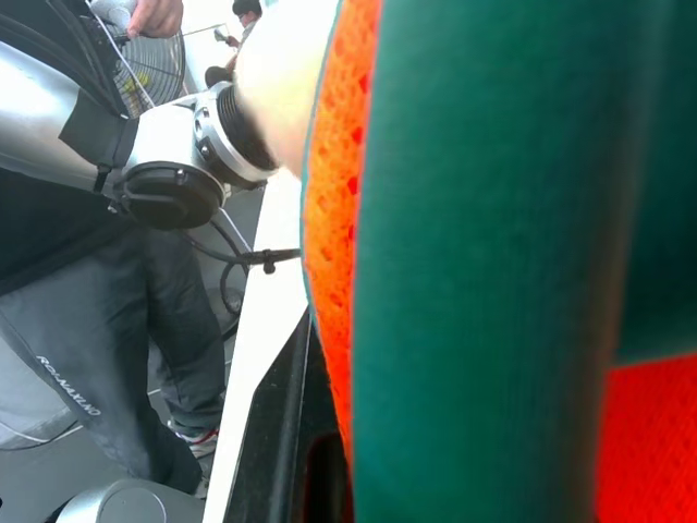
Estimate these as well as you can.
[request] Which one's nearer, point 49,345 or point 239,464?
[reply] Point 239,464
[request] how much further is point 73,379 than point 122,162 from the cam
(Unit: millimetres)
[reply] Roughly 433 mm
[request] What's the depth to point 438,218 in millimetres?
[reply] Roughly 47 mm
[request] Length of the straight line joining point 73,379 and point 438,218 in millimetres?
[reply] Roughly 813 mm
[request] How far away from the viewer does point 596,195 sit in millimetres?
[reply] Roughly 45 mm
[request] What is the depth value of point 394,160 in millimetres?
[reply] Roughly 48 mm
